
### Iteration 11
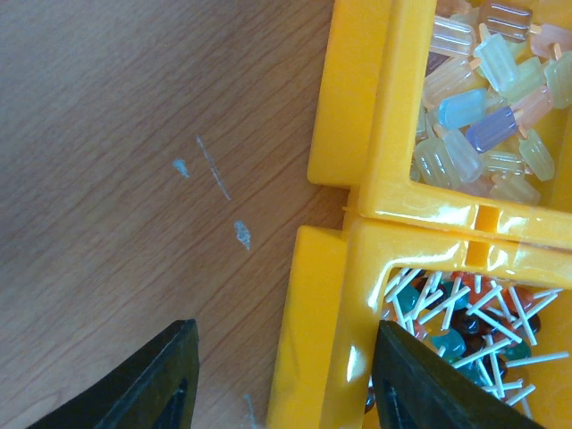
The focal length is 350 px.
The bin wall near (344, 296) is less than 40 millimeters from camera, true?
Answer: no
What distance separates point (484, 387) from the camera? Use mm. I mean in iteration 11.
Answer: 175

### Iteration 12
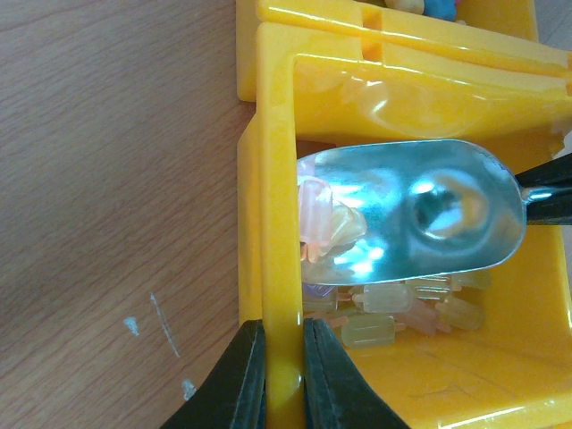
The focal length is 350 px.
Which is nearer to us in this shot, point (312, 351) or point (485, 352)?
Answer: point (312, 351)
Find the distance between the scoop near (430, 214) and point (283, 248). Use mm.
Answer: 88
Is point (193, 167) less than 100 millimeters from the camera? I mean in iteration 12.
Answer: no
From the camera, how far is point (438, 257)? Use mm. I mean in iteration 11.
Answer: 90
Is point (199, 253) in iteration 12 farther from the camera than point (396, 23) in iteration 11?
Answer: yes
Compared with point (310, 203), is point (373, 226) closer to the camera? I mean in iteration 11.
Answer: yes
